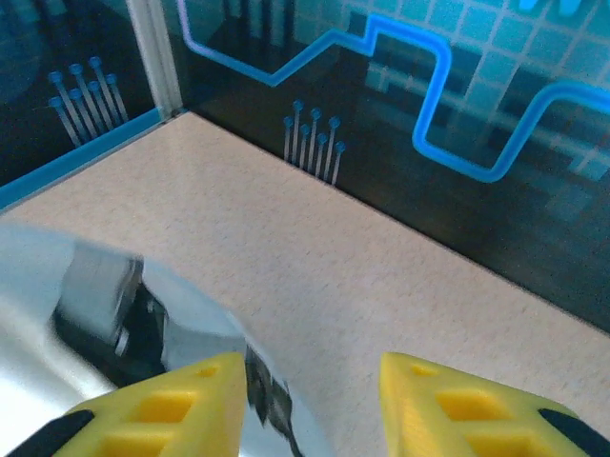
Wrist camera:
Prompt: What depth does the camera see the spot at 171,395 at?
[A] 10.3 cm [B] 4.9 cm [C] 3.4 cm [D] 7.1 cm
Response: D

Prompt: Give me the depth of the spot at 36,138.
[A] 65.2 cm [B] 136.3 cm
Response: A

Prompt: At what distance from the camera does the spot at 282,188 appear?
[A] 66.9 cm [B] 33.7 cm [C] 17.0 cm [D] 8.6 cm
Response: A

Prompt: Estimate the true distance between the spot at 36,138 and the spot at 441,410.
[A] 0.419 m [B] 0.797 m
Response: B

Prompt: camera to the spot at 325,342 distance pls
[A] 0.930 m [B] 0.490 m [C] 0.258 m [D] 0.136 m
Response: B

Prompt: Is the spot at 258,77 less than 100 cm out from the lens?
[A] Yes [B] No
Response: A

